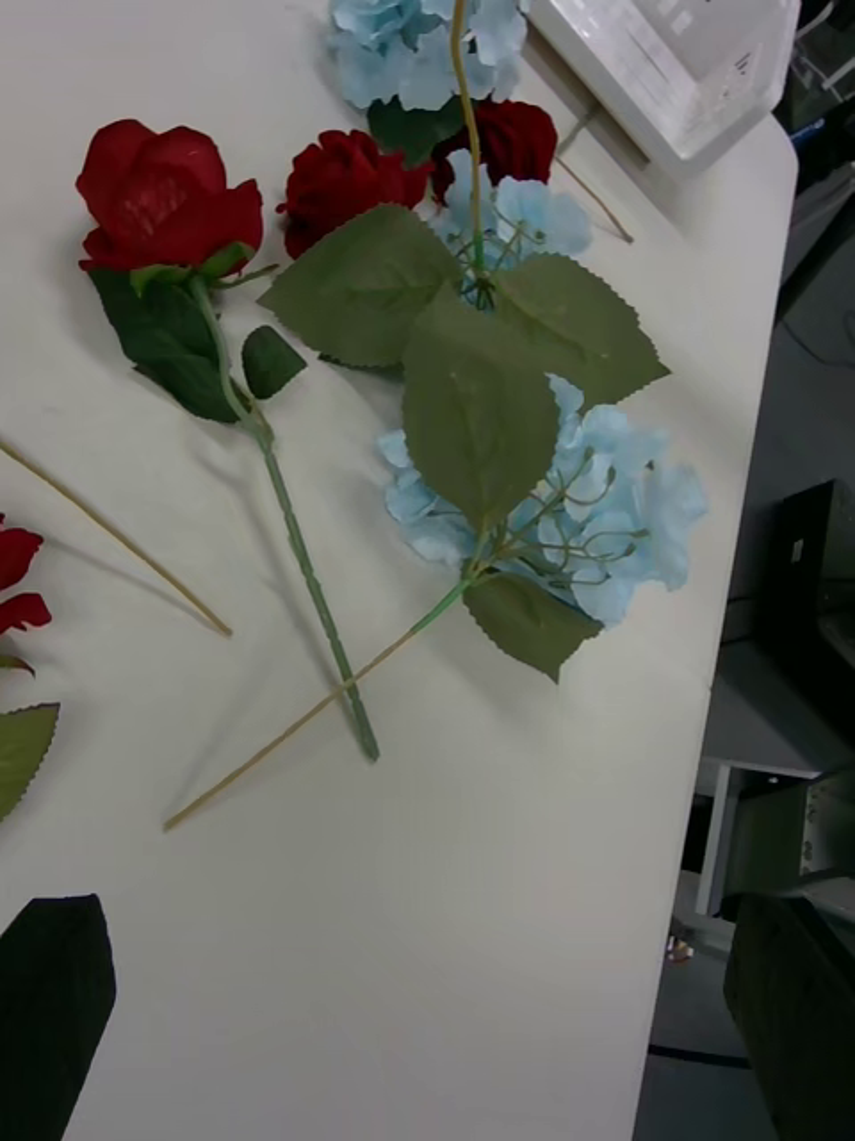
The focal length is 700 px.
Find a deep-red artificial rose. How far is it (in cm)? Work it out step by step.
Position in the image: (333, 180)
Edge pixels: (278, 208), (401, 155)
Size in the image = √((401 − 278)² + (208 − 155)²) = 134 px
Real size ≈ 7.6 cm
Depth = focal length × real size / size in the image = 700 × 7.6 / 134 = 39.7 cm
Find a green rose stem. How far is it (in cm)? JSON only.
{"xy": [248, 414], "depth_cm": 34.5}
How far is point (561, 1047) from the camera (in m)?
0.364
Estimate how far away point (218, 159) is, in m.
0.323
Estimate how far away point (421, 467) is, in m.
0.370
